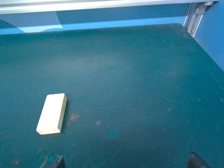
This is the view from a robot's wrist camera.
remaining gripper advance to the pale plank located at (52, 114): 9.0 cm
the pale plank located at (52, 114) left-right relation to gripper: Left
